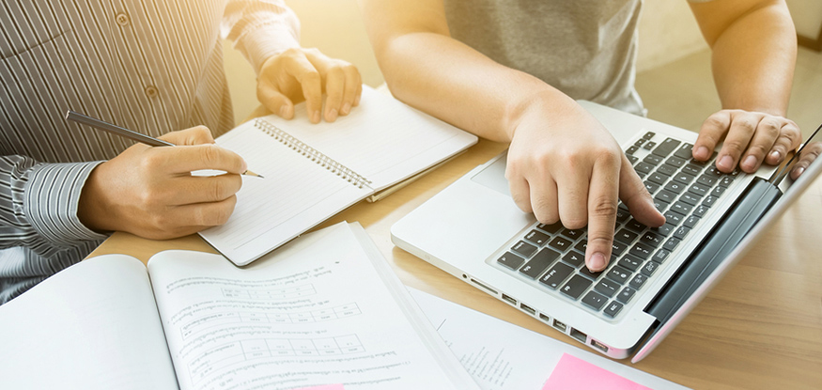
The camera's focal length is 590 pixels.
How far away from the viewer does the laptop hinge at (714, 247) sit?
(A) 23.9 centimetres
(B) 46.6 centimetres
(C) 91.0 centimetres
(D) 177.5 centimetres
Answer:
B
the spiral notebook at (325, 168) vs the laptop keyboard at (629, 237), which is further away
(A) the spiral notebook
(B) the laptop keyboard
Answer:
A
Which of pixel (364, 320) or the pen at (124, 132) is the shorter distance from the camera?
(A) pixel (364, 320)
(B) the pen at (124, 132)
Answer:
A
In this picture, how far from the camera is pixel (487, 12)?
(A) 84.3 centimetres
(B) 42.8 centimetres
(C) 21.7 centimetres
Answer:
A
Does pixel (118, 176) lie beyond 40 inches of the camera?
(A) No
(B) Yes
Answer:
A
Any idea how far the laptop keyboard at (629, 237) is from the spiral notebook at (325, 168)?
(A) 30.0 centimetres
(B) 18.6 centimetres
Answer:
A
